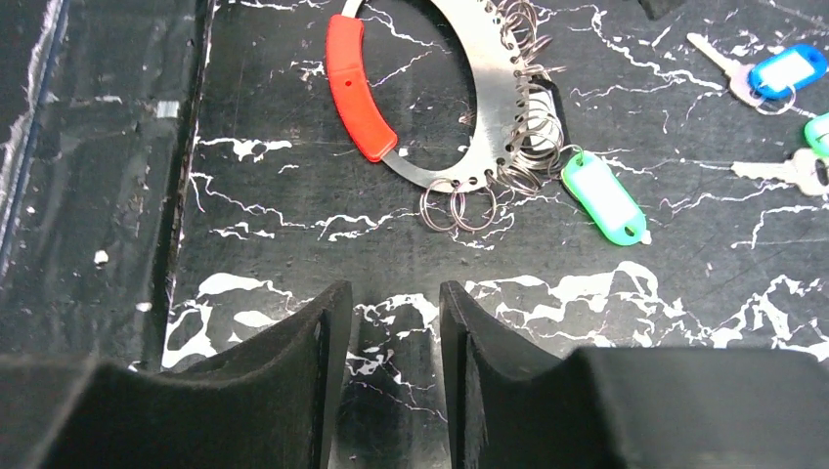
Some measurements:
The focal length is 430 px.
in this photo, which way does the red grip @ (372,134) have to slide to end up at the blue-tagged key @ (793,68): right or left? Right.
Relative to the green-tagged key @ (591,183), is the gripper on the right or the left in this photo? Left.
Ignoring left and right, is the green-tagged key @ (591,183) up or down from the blue-tagged key @ (793,68) in the picture? Down.
